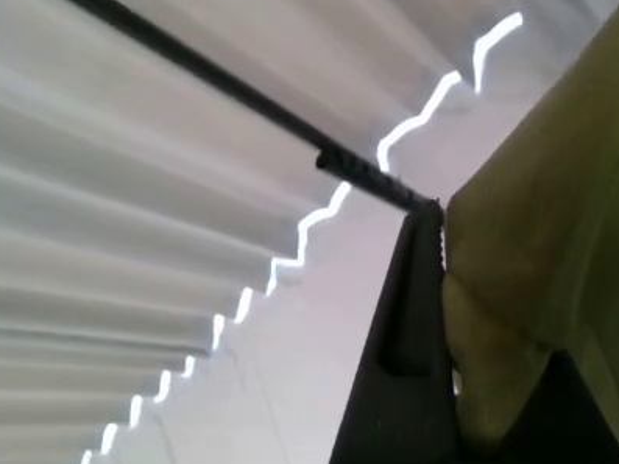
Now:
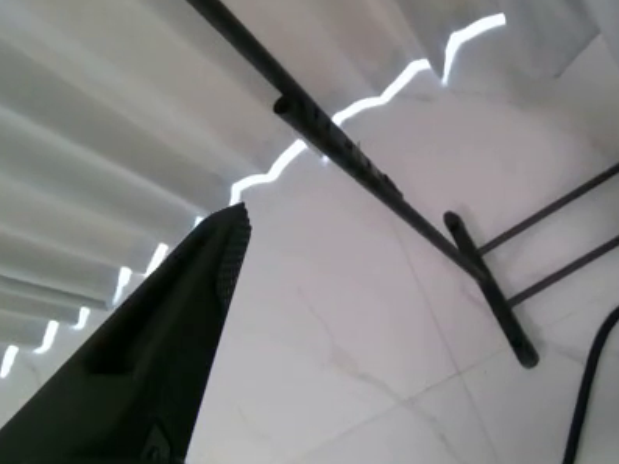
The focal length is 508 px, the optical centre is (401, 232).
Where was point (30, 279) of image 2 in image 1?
[139, 338]
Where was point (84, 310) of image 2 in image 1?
[190, 359]
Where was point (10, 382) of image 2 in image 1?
[139, 432]
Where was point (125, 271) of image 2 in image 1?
[219, 319]
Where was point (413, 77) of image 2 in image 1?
[448, 91]
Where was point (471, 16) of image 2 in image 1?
[491, 20]
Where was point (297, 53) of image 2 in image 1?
[333, 93]
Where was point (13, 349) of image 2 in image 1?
[137, 401]
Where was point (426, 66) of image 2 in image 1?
[457, 78]
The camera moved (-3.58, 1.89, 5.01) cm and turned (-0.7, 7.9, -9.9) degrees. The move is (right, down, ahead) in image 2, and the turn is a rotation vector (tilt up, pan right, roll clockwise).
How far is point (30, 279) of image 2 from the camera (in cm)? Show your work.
Same point in image 1: (139, 338)
Lens distortion: small
Without the rotation = (139, 338) rotated by (0.7, -7.9, 9.9) degrees = (28, 284)
Shift in y = 284 - 279 = 5 px, too small to triangulate
Estimated depth ~ 145.3 cm
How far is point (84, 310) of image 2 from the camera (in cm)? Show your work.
Same point in image 1: (190, 359)
Lens distortion: small
Without the rotation = (190, 359) rotated by (0.7, -7.9, 9.9) degrees = (83, 314)
Shift in y = 314 - 310 = 4 px, too small to triangulate
Estimated depth ~ 164.3 cm
